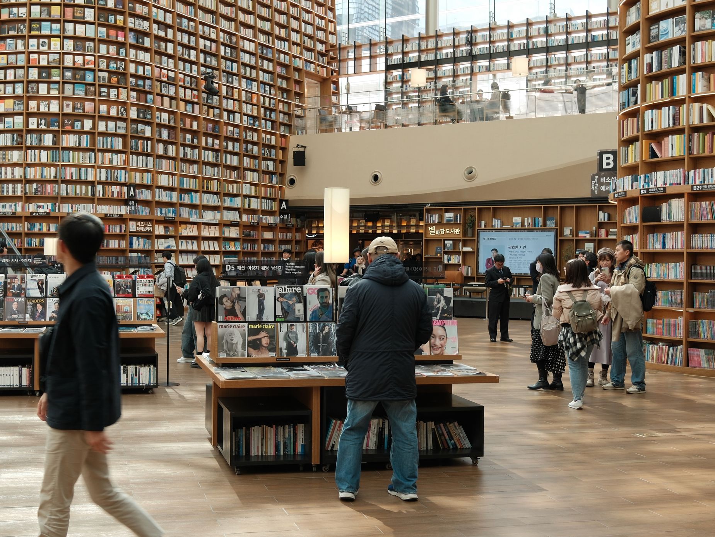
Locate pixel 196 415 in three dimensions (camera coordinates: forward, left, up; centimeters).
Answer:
(664, 124, -113)

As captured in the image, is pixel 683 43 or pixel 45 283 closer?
pixel 45 283

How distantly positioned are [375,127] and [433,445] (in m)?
14.0

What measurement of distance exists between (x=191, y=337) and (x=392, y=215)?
34.1 feet

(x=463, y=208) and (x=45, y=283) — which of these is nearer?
(x=45, y=283)

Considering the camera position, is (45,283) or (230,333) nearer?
(230,333)

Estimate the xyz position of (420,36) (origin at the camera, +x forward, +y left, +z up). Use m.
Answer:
(22.75, -1.68, 6.17)

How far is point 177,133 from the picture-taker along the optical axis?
1635 cm

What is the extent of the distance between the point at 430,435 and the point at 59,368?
294 cm

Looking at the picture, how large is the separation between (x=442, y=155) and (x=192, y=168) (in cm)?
505

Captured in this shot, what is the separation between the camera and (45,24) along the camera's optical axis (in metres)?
14.4

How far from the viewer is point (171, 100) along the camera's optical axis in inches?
640

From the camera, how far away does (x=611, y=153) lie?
514 inches

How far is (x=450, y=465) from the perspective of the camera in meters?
5.35

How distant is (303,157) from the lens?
19109mm

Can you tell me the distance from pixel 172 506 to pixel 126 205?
11.7m

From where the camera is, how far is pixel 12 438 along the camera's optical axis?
565 centimetres

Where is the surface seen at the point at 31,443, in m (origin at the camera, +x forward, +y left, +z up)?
(5.51, 2.12, -1.14)

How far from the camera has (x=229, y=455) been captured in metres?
4.96

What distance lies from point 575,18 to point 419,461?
18.2 meters

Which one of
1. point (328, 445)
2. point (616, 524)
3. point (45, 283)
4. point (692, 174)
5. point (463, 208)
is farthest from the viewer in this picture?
point (463, 208)

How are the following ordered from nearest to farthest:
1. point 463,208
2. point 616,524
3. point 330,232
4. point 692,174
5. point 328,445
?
point 616,524
point 328,445
point 330,232
point 692,174
point 463,208

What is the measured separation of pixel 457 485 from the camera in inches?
192
